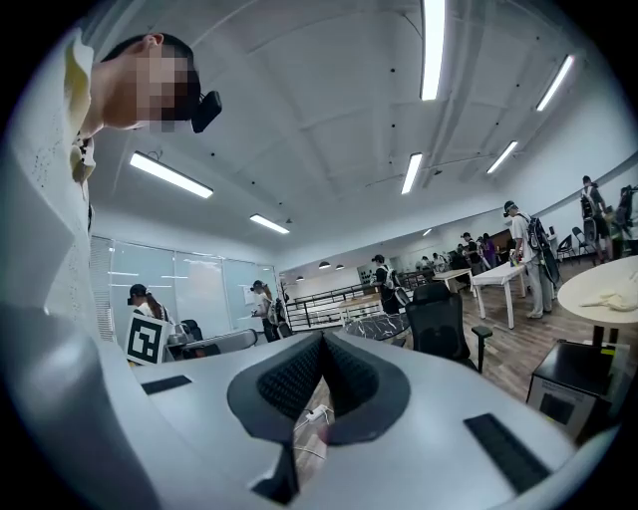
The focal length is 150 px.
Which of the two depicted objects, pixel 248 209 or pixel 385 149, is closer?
pixel 385 149

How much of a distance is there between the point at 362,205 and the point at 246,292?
4789 mm

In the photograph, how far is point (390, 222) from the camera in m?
4.720

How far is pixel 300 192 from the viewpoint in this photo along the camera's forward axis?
4260mm

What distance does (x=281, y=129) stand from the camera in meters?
2.387

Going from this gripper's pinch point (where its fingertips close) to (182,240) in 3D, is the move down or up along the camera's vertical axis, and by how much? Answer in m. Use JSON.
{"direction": "up", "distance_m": 0.441}

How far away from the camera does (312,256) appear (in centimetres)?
549.3

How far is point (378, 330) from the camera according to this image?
170.9 cm

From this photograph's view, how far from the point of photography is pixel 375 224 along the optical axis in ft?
16.003

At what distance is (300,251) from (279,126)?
13.423 feet

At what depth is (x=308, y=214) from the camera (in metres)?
5.410

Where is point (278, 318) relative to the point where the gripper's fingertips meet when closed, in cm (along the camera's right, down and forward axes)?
(-78.0, 114.1, 257.5)

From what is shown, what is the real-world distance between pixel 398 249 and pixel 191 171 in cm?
797.5

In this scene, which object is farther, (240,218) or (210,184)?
(240,218)

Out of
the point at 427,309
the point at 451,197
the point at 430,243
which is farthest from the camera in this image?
the point at 430,243

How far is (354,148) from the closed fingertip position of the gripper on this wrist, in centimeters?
405.1

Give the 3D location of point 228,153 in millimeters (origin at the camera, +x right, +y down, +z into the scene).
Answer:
(-1946, -2194, 2524)

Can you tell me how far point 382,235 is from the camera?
15.672ft

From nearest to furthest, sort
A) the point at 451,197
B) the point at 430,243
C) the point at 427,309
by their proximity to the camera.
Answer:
the point at 427,309 < the point at 451,197 < the point at 430,243

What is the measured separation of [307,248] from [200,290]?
3.699 meters

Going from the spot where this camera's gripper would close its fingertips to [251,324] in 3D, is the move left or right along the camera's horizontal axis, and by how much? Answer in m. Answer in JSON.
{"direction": "left", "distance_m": 1.396}

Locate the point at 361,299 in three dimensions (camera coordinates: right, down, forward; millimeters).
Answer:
(1232, 1280, 4222)

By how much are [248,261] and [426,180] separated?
21.710 ft

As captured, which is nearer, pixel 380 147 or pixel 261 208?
pixel 380 147

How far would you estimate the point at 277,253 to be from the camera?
5.967 meters

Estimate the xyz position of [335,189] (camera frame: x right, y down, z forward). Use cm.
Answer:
(49.4, -208.4, 442.4)

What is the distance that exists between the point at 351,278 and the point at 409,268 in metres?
2.766
